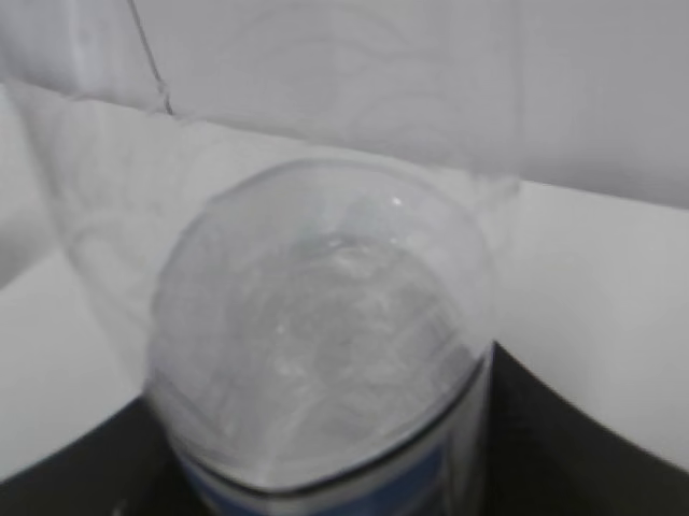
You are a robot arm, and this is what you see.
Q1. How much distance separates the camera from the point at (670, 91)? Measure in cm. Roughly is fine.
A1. approx. 25 centimetres

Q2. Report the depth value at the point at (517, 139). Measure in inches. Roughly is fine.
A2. approx. 12 inches

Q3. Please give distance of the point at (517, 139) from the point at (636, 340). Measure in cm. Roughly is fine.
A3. approx. 14 centimetres

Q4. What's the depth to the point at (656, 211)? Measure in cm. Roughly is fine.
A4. approx. 27 centimetres

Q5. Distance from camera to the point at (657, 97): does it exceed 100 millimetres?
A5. yes

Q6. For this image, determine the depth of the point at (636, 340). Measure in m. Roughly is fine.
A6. approx. 0.21 metres

